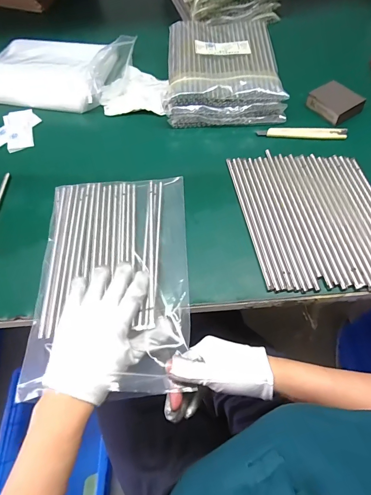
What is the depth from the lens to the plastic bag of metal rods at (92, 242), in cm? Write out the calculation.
Edge pixels: (113, 182), (114, 391)
Real span across the view ≈ 26.6 cm
Span in the image = √((114 - 113)² + (391 - 182)²) = 209 px
Focal length ≈ 320 px
Distance = focal length × real span / span in the image = 320 × 26.6 / 209 = 40.7 cm
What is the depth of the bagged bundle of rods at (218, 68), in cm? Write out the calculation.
Edge pixels: (165, 96), (288, 95)
Real span across the view ≈ 22.1 cm
Span in the image = √((288 - 165)² + (96 - 95)²) = 123 px
Distance = focal length × real span / span in the image = 320 × 22.1 / 123 = 57.5 cm
